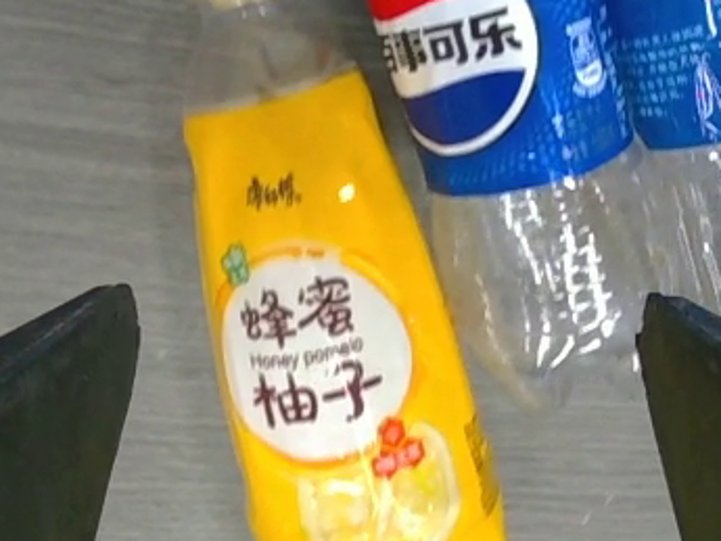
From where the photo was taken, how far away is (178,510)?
0.968ft

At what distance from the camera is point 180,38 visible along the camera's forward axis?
0.249 m

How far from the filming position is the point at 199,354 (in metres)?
0.279

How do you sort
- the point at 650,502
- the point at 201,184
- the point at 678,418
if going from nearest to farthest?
the point at 678,418, the point at 201,184, the point at 650,502

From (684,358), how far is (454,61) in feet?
0.343

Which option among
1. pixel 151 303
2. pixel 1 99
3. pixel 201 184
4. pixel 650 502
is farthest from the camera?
pixel 650 502

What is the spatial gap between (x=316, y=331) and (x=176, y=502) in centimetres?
10.3

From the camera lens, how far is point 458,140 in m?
0.217

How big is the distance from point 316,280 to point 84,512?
99mm

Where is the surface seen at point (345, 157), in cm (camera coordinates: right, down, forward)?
(-0.3, -2.8, 22.1)

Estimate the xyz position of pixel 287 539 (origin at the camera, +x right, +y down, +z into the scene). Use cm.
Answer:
(-1.9, 7.0, 24.3)

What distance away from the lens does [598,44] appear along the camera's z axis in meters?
0.210

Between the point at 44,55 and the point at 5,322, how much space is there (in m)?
0.078

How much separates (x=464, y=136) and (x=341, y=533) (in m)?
0.106

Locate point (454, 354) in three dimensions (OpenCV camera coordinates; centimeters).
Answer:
(2.5, 2.2, 24.3)

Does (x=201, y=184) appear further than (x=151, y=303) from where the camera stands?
No

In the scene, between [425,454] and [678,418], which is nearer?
[678,418]

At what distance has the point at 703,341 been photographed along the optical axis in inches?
4.71

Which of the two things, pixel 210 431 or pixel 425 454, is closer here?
pixel 425 454

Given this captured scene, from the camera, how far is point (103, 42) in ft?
0.807

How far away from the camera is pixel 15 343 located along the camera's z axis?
0.121 metres

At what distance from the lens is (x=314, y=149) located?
0.715 ft

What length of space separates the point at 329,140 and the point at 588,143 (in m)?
0.062
